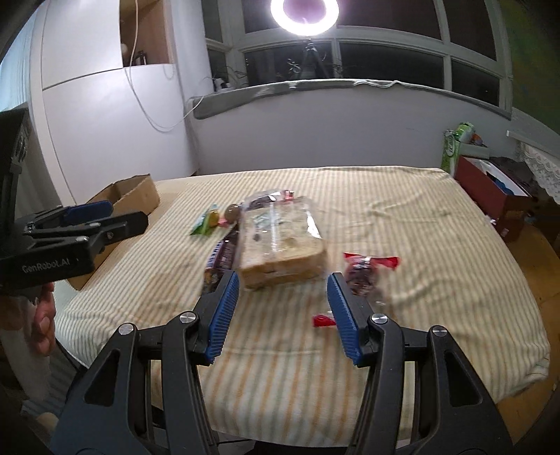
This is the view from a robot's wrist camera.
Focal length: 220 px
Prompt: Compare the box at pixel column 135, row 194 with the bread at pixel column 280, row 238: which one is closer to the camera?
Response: the bread

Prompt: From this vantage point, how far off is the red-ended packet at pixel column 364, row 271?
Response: approximately 15.6 centimetres

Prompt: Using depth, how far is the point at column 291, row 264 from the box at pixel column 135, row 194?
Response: approximately 30.2 centimetres

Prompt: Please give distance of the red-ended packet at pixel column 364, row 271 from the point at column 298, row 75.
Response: approximately 87.5 centimetres

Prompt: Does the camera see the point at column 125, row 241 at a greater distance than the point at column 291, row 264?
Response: yes

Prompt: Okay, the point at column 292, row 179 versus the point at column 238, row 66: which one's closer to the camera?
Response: the point at column 292, row 179

